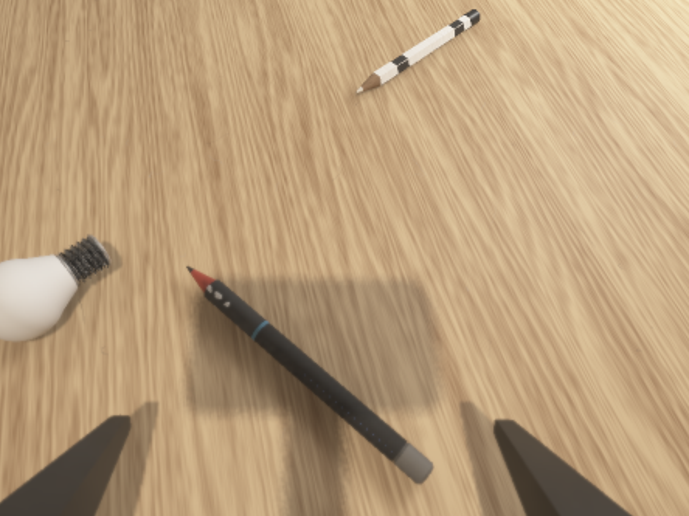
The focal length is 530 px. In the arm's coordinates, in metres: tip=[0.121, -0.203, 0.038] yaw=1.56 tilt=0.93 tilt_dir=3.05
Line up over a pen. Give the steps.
Pen: pixel (317, 378)
Going straight down, the gripper lands at: (299, 455)
Gap right in the picture ≈ 0.005 m
Gap up in the picture ≈ 0.023 m
Picture right, in the arm's axes = (cos(yaw), sin(yaw)) = (cos(1.56), sin(1.56)) = (0.011, 1.000)
Picture up, in the arm's axes = (-sin(yaw), cos(yaw)) = (-1.000, 0.011)
Move = gap right * picture right + gap up * picture up = 0.005 * (0.011, 1.000) + 0.023 * (-1.000, 0.011) = (-0.023, 0.005) m
Goal = tip + move = (0.121, -0.203) + (-0.023, 0.005) = (0.098, -0.198) m
Length of the move = sqrt((-0.023)^2 + 0.005^2) = 0.024 m
Already lined up (within 0.02 m)? 0.024 >= 0.02, so no
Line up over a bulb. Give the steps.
Bulb: pixel (34, 290)
Going straight down, the gripper lands at: (299, 455)
Gap right in the picture ≈ -0.086 m
Gap up in the picture ≈ 0.042 m
Picture right, in the arm's axes = (cos(yaw), sin(yaw)) = (cos(1.56), sin(1.56)) = (0.011, 1.000)
Picture up, in the arm's axes = (-sin(yaw), cos(yaw)) = (-1.000, 0.011)
Move = gap right * picture right + gap up * picture up = -0.086 * (0.011, 1.000) + 0.042 * (-1.000, 0.011) = (-0.043, -0.086) m
Goal = tip + move = (0.121, -0.203) + (-0.043, -0.086) = (0.078, -0.289) m
Length of the move = sqrt((-0.043)^2 + (-0.086)^2) = 0.096 m
Already lined up (within 0.02 m)? 0.096 >= 0.02, so no
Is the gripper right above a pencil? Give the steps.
Pencil: pixel (421, 50)
Going straight down, the gripper lands at: (299, 455)
Gap right in the picture ≈ 0.062 m
Gap up in the picture ≈ 0.209 m
Picture right, in the arm's axes = (cos(yaw), sin(yaw)) = (cos(1.56), sin(1.56)) = (0.011, 1.000)
Picture up, in the arm's axes = (-sin(yaw), cos(yaw)) = (-1.000, 0.011)
Move = gap right * picture right + gap up * picture up = 0.062 * (0.011, 1.000) + 0.209 * (-1.000, 0.011) = (-0.208, 0.064) m
Goal = tip + move = (0.121, -0.203) + (-0.208, 0.064) = (-0.087, -0.139) m
Length of the move = sqrt((-0.208)^2 + 0.064^2) = 0.218 m
Lined up (within 0.02 m)? 0.218 >= 0.02, so no
